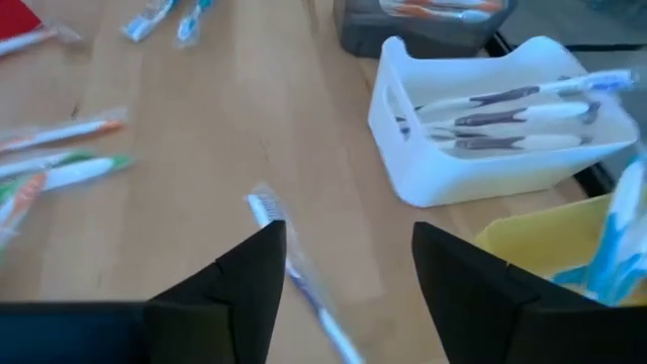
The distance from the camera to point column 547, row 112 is 30 cm.
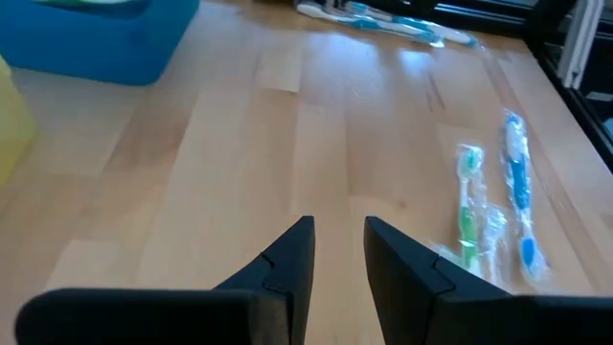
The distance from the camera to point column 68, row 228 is 20 cm.
